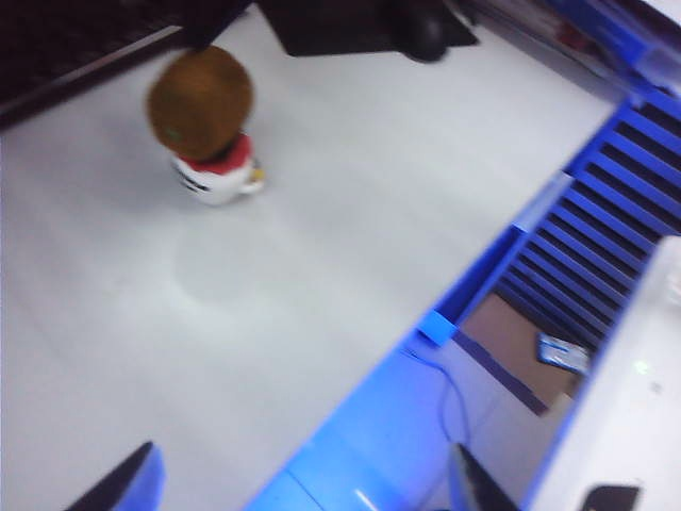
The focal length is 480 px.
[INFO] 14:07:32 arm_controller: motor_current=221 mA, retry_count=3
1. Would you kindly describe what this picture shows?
A tilted, slightly blurry view of a pale tabletop with a round brown object resting on a small red and white figure-like item, with dark equipment at the top and a blue slatted crate to the right.
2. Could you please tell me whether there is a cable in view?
Yes, a thin cable hangs down beside the table.
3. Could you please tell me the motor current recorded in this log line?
The recorded motor current is 221 mA.
4. Of the spot at x=218, y=176 and the kiwi at x=200, y=101, which lies nearer to the camera? Format: JSON
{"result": "kiwi"}
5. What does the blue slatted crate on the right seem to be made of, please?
It looks like plastic.
